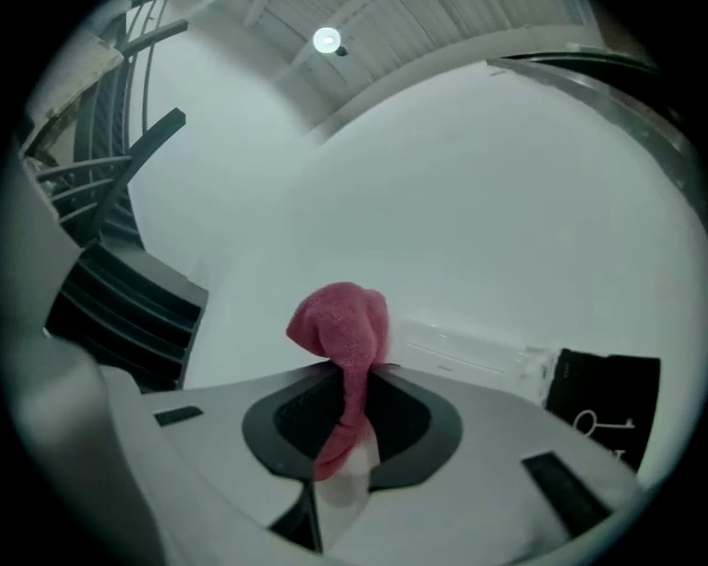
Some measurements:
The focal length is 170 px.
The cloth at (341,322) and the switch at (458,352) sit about 76 mm from each other.
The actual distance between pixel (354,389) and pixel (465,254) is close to 122 mm.
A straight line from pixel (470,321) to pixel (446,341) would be 20 mm long.
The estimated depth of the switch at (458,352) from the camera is 90 mm.
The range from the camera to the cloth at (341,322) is 96 mm.
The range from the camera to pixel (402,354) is 109 mm.
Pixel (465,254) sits 111 mm from the camera.
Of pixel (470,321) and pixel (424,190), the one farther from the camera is pixel (424,190).
